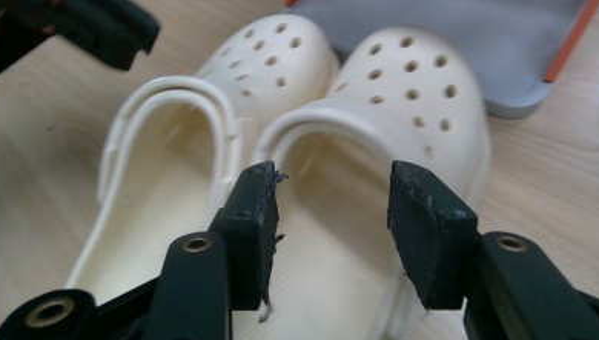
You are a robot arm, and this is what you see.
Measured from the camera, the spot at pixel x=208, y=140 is 248 millimetres away.
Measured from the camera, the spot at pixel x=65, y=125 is 336 millimetres away.
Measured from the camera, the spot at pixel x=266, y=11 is 356 millimetres away.
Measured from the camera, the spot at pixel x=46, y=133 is 337 millimetres away.
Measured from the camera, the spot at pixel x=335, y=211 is 226 millimetres away.
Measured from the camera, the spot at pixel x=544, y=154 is 213 millimetres away.
